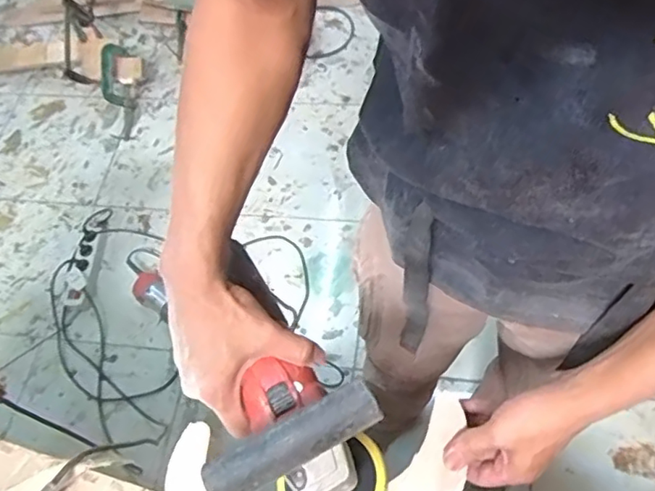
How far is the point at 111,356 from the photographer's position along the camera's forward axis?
1.416 meters

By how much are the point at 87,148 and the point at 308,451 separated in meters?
1.614

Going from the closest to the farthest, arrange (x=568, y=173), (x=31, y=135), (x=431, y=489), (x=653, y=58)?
(x=653, y=58) < (x=568, y=173) < (x=431, y=489) < (x=31, y=135)

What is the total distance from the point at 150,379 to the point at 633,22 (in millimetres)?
1330

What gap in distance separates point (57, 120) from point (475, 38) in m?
1.818

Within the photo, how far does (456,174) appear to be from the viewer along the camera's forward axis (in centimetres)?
35.7

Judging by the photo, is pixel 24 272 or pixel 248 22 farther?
pixel 24 272

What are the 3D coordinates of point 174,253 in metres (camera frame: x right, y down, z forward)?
(-0.117, 0.007, 0.452)

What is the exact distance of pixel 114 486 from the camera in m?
0.569

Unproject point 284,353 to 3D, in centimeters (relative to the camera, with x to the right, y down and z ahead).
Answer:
(-3.3, 8.6, 45.2)

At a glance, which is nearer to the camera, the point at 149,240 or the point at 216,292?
the point at 216,292

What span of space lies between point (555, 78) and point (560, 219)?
101mm

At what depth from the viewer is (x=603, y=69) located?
23.4 centimetres

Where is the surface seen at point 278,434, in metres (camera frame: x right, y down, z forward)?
(-0.031, 0.124, 0.371)

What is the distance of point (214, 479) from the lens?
1.198 ft

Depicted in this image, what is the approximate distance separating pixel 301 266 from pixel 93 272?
0.531 m

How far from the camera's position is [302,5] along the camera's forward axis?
436 millimetres

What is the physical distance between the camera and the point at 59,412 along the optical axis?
4.394ft

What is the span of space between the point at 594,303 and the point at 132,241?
1329mm

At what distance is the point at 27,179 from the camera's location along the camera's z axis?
1.732 meters

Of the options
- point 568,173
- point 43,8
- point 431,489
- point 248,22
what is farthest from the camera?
point 43,8

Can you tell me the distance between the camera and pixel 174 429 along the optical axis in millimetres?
1293

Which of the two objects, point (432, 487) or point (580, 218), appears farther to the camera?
point (432, 487)
